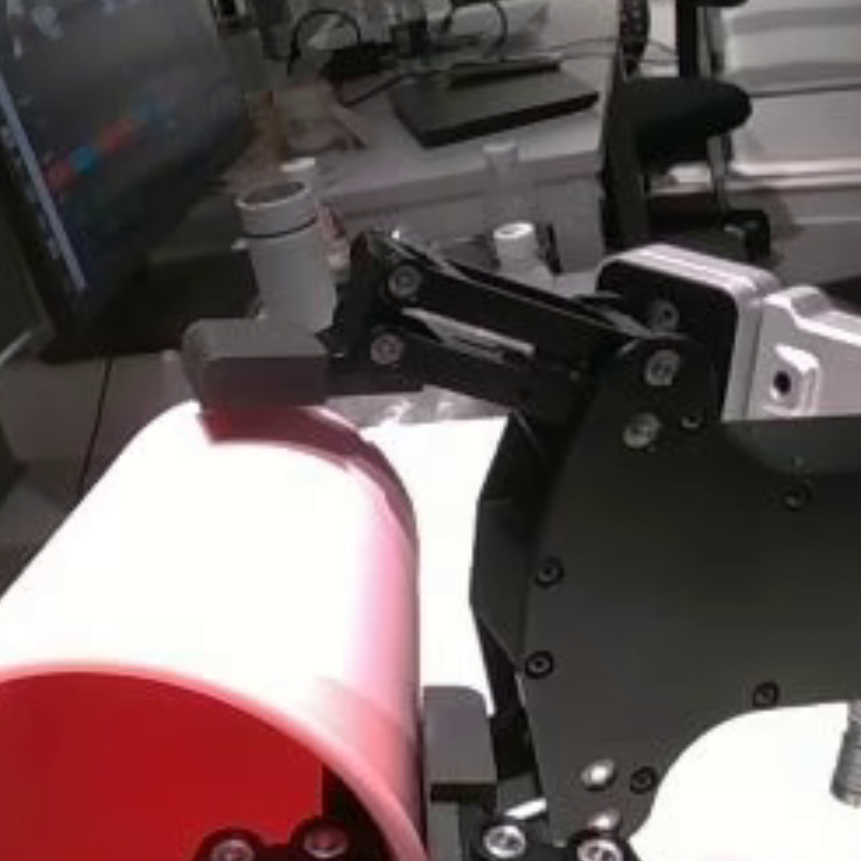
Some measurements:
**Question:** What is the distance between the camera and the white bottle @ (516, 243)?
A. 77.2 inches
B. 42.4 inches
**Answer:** B.

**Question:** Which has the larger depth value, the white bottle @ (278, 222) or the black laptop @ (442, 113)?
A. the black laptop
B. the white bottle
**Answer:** A.

